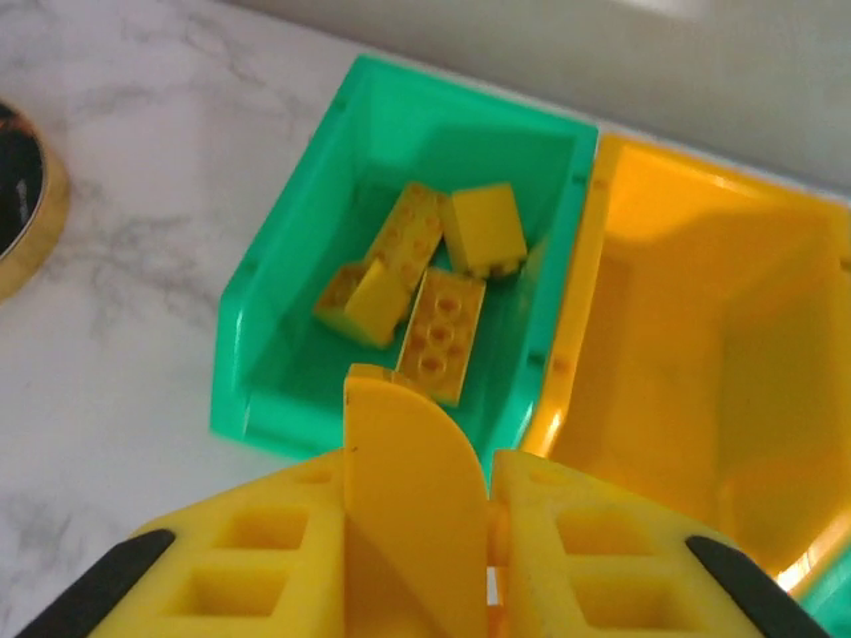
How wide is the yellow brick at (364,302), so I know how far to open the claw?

4.1 cm

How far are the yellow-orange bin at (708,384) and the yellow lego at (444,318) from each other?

14.9 cm

